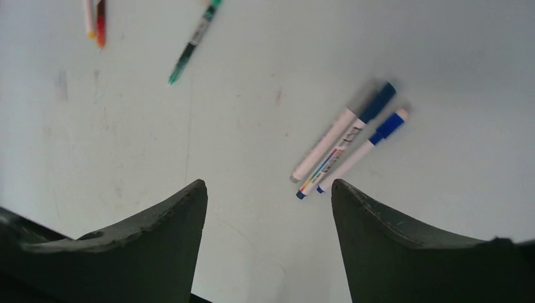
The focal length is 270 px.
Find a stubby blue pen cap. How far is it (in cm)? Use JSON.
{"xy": [387, 91], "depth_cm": 24.5}
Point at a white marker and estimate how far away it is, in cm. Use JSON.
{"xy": [398, 118], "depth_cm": 24.4}
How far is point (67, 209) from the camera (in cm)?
43.7
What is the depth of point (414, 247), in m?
0.062
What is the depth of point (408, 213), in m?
0.255
